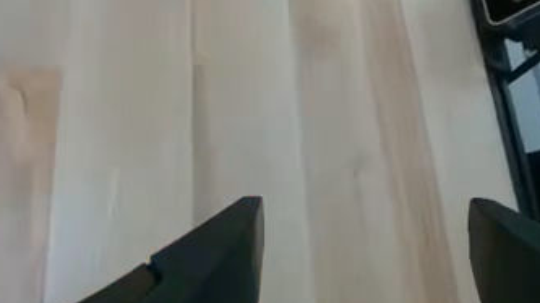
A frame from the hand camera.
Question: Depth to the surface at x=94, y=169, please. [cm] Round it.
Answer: 17 centimetres

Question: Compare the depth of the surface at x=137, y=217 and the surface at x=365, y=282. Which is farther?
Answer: the surface at x=365, y=282

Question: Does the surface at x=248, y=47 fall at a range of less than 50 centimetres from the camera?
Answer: yep

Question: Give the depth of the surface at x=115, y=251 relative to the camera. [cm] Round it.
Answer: 16 centimetres

